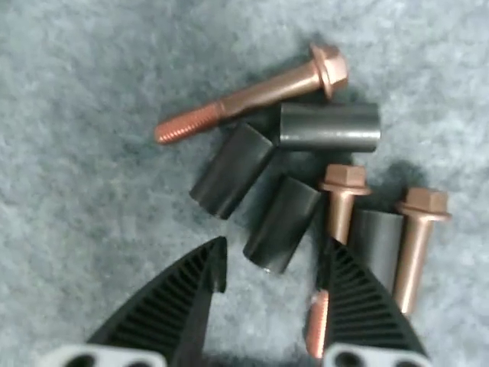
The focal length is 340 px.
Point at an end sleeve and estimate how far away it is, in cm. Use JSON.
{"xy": [331, 127], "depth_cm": 11.6}
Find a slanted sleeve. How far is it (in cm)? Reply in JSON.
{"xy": [231, 169], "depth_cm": 12.1}
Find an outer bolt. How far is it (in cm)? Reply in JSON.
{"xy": [252, 96], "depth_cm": 12.3}
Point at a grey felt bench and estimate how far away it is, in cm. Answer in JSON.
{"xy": [92, 92], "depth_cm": 13.7}
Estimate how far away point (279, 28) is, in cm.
12.9
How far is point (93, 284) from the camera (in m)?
0.14
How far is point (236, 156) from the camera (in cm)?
12.0
